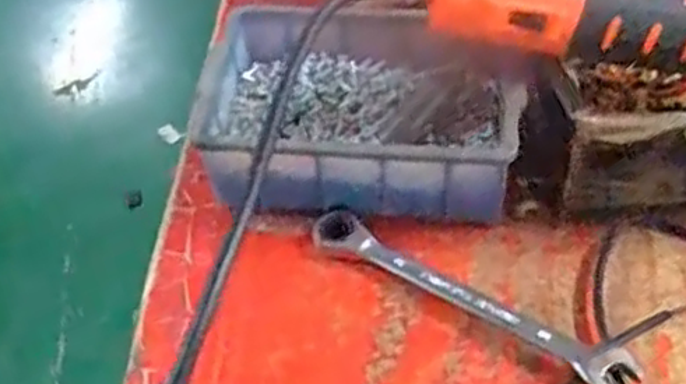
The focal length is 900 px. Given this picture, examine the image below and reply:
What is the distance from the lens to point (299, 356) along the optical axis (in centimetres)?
38.4

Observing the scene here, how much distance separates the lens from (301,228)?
42.4cm

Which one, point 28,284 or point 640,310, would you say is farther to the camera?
point 28,284

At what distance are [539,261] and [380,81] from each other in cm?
12.0

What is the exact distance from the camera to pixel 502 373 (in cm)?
37.0

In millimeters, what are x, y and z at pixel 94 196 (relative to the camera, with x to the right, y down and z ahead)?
(-407, 7, 1459)

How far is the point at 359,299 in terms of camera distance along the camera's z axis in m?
0.399

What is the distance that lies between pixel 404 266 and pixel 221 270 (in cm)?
11.3

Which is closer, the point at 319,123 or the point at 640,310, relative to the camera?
the point at 640,310

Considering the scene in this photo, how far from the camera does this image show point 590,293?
0.391 meters

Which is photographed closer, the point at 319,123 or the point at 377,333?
the point at 377,333

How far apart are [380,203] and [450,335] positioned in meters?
0.071

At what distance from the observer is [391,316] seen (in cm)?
39.1

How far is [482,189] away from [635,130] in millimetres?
68

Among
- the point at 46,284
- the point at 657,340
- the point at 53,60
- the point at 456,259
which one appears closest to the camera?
the point at 657,340

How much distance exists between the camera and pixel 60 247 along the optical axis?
4.597ft

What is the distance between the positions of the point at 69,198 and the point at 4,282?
0.552ft

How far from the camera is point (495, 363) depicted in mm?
374

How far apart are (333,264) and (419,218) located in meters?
0.047

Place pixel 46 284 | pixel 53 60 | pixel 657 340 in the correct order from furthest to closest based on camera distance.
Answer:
pixel 53 60
pixel 46 284
pixel 657 340

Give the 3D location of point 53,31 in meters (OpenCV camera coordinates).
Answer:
(-0.557, -0.310, 1.723)

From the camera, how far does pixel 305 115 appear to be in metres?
0.440

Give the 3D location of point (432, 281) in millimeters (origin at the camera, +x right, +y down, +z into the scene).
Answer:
(39, 39, 392)
